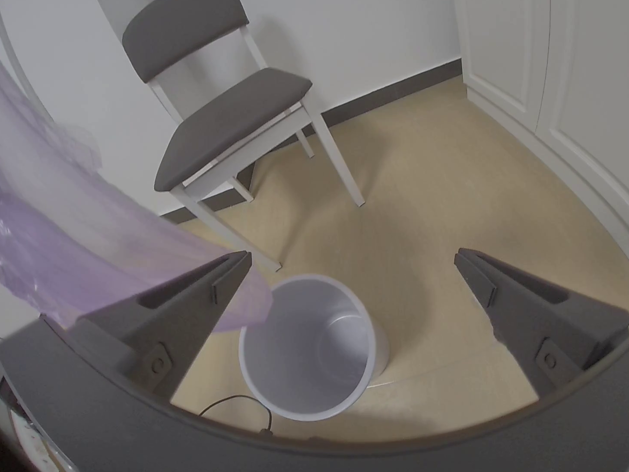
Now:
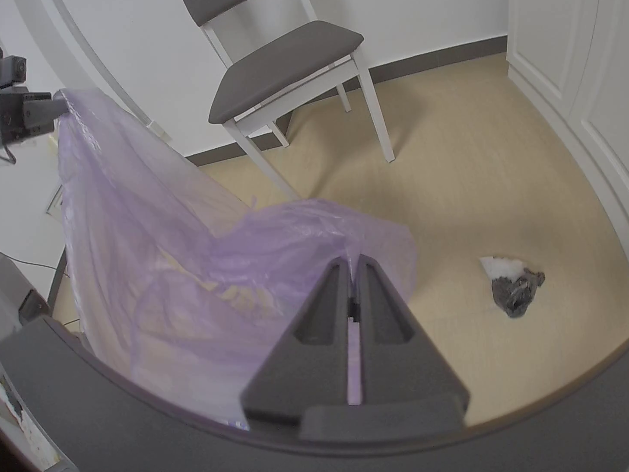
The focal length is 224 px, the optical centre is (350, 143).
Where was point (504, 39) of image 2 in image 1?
[458, 62]
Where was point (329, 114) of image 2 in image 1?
[293, 162]
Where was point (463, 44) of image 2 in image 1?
[418, 73]
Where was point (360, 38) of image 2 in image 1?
[308, 83]
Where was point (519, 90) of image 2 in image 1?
[480, 109]
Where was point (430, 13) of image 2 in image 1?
[381, 47]
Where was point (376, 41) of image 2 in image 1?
[330, 82]
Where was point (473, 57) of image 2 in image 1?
[429, 84]
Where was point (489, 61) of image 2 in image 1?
[446, 86]
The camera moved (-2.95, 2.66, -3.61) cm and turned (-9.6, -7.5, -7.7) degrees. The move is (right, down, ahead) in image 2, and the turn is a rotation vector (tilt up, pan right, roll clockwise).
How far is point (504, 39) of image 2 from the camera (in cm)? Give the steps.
Match in image 1: (458, 62)
Lens distortion: too large to triangulate
Estimated depth ≈ 90.7 cm
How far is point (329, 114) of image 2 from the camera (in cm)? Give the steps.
Match in image 1: (293, 162)
Lens distortion: small
Corrected for the turn = (293, 162) rotated by (9.6, 7.5, 7.7) degrees = (324, 119)
Parallax in x = 324 − 329 = -5 px, too small to triangulate
Estimated depth ≈ 105.8 cm
